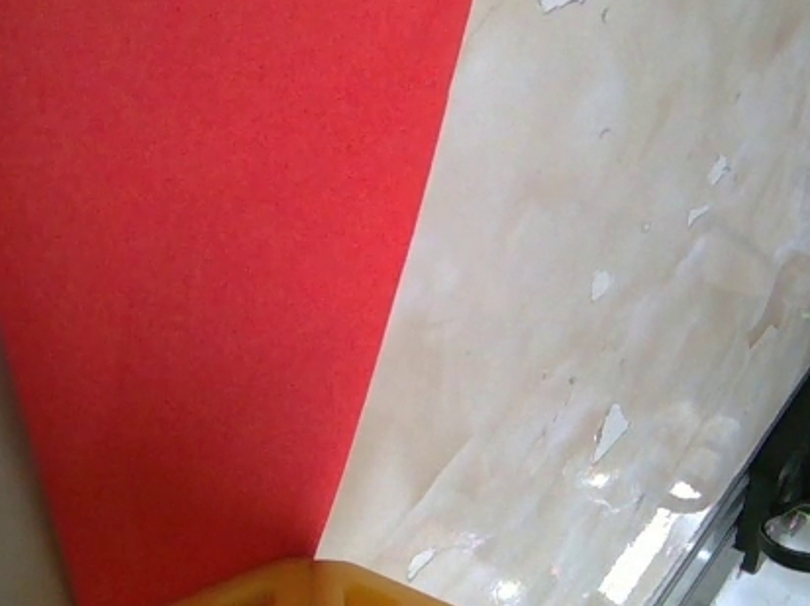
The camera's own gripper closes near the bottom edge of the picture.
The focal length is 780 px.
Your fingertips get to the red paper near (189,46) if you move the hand one centimetre left, seven centimetres up and one centimetre back.
